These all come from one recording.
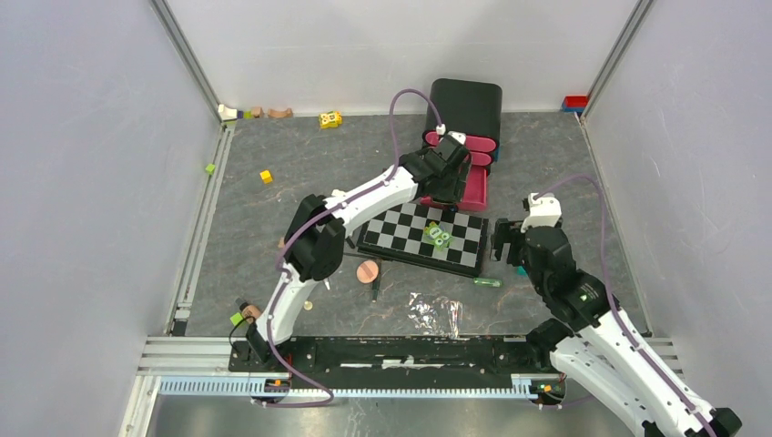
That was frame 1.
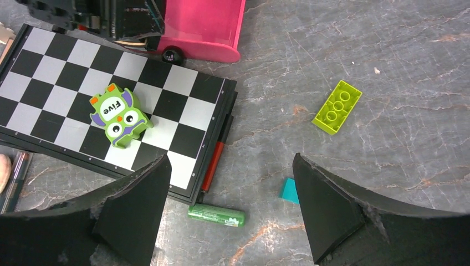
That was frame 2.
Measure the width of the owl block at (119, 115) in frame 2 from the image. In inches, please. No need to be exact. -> about 2 inches
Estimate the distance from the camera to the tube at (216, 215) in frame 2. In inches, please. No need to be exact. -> about 11 inches
